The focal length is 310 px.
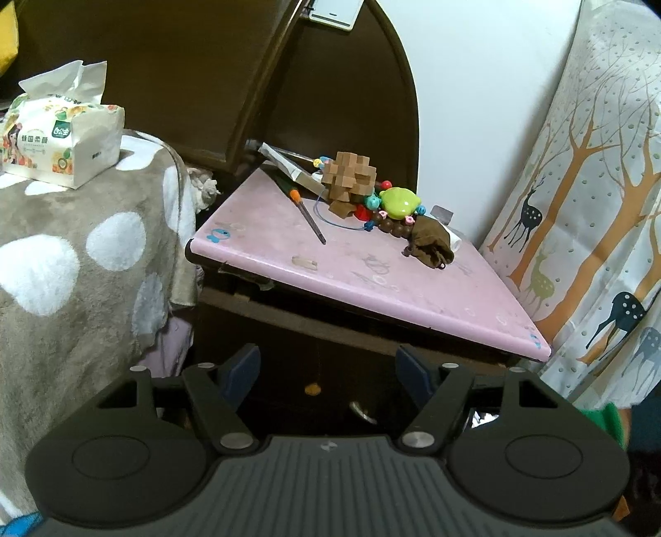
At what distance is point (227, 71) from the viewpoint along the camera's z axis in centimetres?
35.8

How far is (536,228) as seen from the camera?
17.20 inches

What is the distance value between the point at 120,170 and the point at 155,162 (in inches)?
2.15

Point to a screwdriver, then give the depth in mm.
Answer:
[308,215], 390 mm

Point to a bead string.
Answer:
(388, 223)

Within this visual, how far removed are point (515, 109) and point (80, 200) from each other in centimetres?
77.4

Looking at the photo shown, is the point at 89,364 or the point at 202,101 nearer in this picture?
the point at 89,364

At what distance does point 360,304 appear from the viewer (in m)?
0.29

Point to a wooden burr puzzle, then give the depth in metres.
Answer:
(351, 178), 0.432 metres

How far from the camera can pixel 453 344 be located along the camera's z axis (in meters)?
0.33

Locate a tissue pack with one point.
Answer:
(62, 141)

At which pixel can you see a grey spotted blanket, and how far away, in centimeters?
(83, 269), 18.6 centimeters

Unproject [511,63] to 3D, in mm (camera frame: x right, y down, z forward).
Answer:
(398, -455, 462)

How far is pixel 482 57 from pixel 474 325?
55.2 centimetres

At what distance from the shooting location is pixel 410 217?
48.9cm

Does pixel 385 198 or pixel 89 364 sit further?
pixel 385 198

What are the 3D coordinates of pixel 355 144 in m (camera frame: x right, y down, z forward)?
(0.055, -0.252, 0.565)

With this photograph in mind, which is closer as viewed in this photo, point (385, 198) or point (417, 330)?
point (417, 330)

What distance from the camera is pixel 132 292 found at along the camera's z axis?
25.7 cm

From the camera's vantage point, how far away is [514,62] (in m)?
0.46

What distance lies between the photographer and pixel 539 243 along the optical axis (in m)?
0.42

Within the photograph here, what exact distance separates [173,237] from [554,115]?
705 millimetres

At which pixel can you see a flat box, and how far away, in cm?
[289, 167], 43.0 cm
